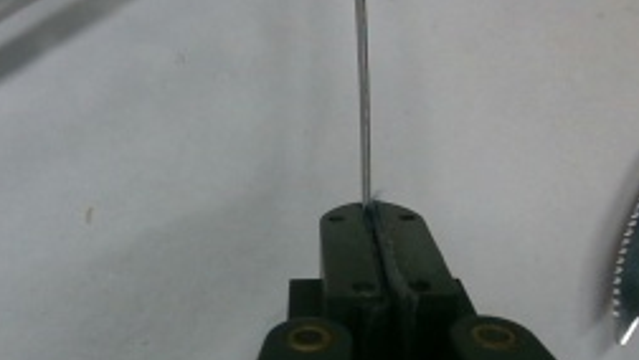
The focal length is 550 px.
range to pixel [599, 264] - 134 millimetres
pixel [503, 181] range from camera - 136 millimetres
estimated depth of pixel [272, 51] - 138 millimetres
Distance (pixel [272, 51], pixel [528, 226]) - 77 millimetres
